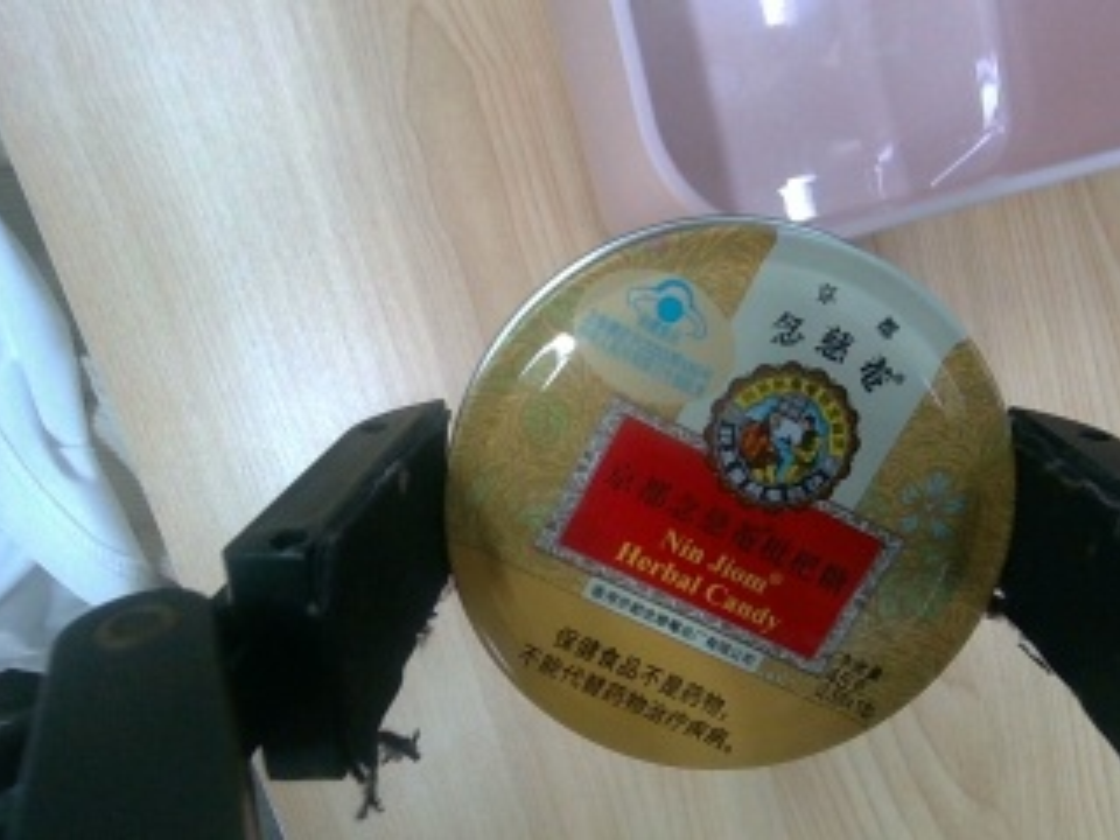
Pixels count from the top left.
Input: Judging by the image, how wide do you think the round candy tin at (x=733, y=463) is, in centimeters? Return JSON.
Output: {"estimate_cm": 6.4}
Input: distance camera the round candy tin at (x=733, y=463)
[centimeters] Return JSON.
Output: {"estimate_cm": 8.4}
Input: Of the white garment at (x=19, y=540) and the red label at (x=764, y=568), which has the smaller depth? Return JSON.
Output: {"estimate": "red label"}
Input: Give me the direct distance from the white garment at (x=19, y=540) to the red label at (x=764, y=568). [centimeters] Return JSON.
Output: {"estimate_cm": 31.5}
